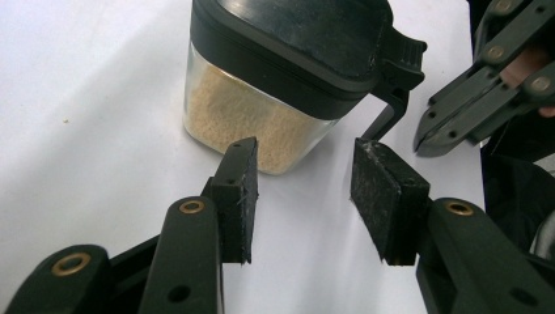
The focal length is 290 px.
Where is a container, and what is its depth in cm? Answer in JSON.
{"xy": [288, 63], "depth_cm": 9.6}
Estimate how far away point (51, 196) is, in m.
0.131
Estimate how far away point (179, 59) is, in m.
0.187
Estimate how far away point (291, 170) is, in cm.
17.9
